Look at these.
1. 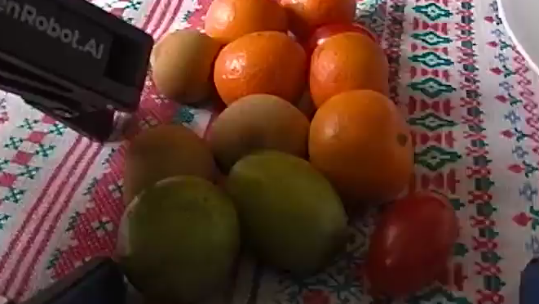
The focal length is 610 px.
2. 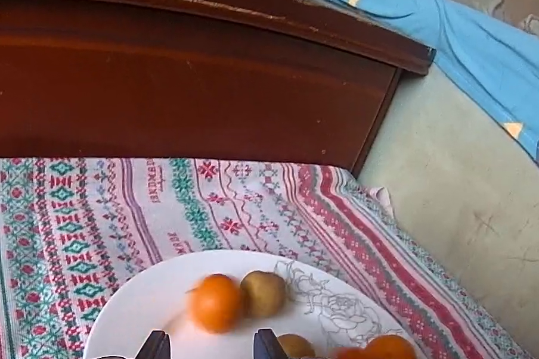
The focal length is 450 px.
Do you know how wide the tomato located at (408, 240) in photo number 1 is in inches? 0.8 in
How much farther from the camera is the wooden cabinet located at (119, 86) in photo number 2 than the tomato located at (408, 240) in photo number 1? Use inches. 5.6 in
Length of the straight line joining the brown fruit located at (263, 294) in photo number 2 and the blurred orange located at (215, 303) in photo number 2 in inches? 1.2 in
